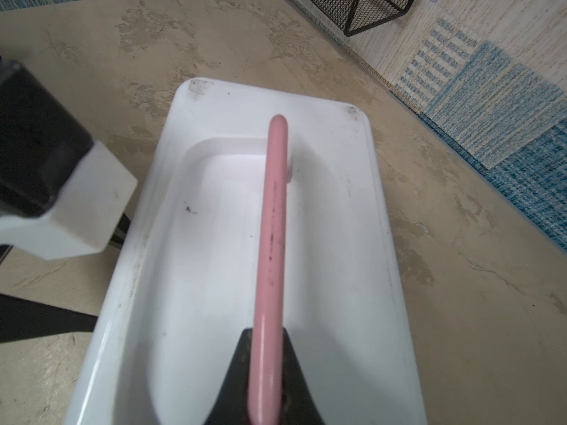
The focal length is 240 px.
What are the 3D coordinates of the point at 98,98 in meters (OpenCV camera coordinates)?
(-0.243, -0.141, 0.292)

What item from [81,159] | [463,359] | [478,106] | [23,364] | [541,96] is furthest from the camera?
[478,106]

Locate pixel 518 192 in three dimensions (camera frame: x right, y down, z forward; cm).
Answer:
(33.8, -2.8, 37.9)

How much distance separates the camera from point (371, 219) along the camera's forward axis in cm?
13.7

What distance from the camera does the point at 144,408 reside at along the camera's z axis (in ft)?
0.296

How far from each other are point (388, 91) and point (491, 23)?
0.464 feet

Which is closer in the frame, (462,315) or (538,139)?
(462,315)

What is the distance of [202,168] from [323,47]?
416mm

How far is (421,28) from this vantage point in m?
0.383

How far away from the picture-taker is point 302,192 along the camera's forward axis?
13.6 cm

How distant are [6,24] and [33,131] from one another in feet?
1.619

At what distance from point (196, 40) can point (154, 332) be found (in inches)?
17.09

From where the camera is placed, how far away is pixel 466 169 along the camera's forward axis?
37.0 cm

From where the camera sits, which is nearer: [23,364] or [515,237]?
[23,364]

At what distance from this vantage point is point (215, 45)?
1.268 ft

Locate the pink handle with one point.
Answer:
(270, 239)

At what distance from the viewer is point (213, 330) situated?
0.107m

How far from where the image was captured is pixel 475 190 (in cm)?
35.3
